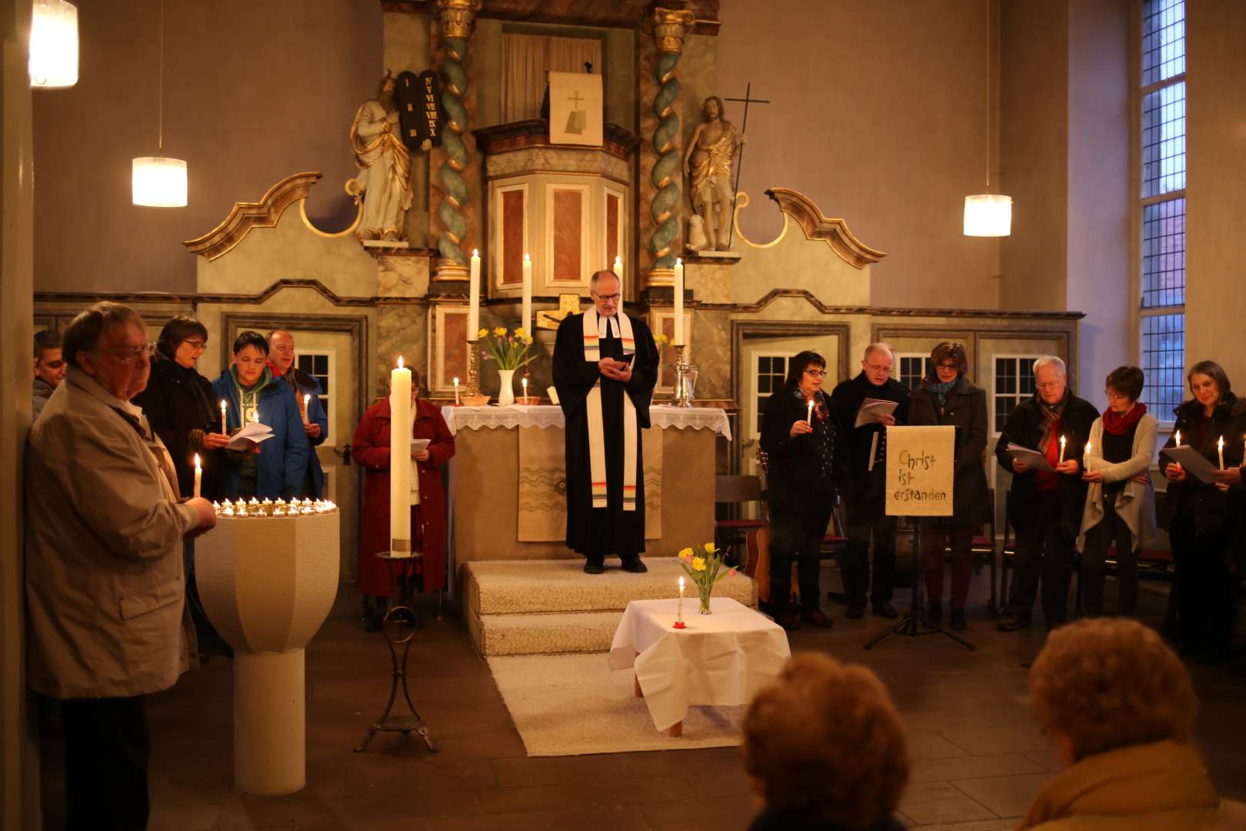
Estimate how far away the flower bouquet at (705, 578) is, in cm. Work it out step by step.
Edges: (683, 548), (709, 613)
Actual span: about 30.8 cm
Span in pixels = sqrt((709 - 683)^2 + (613 - 548)^2) = 70 px
Focal length: about 1130 px
Distance from the camera = focal length * actual span / span in pixels = 1130 * 30.8 / 70 = 497.2 cm
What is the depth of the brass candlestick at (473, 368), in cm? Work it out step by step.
Edges: (472, 340), (473, 396)
Actual span: about 36.5 cm
Span in pixels = sqrt((473 - 472)^2 + (396 - 340)^2) = 56 px
Distance from the camera = focal length * actual span / span in pixels = 1130 * 36.5 / 56 = 736.5 cm
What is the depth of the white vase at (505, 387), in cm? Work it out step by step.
Edges: (506, 369), (506, 406)
Actual span: about 23.9 cm
Span in pixels = 406 - 369 = 37 px
Distance from the camera = focal length * actual span / span in pixels = 1130 * 23.9 / 37 = 729.9 cm
